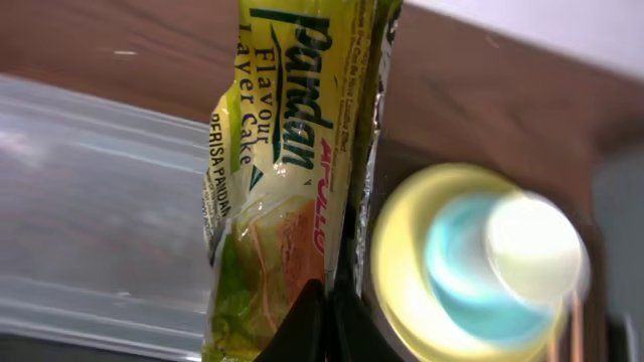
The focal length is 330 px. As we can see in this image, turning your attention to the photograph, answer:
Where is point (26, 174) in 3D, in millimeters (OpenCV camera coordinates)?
(-255, -6, 276)

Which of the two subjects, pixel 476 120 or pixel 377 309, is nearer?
pixel 377 309

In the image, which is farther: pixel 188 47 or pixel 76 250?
pixel 188 47

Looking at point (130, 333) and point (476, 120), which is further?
point (476, 120)

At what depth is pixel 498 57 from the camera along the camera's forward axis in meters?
0.39

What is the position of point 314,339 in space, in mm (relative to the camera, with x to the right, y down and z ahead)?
(-2, 30, 62)

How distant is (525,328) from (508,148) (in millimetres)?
186

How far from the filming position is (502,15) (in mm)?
381

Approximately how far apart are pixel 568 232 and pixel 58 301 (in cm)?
39.1

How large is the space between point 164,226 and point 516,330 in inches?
11.94

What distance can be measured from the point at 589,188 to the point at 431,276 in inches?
9.44

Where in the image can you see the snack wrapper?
[292,172]

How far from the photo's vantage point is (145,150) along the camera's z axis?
0.29 metres

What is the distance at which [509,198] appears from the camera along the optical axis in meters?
0.24

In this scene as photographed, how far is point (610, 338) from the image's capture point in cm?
29.9

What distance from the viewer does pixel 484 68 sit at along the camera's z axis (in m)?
0.38

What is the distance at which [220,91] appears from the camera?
12.76 inches

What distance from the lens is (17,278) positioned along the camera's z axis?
0.835 ft
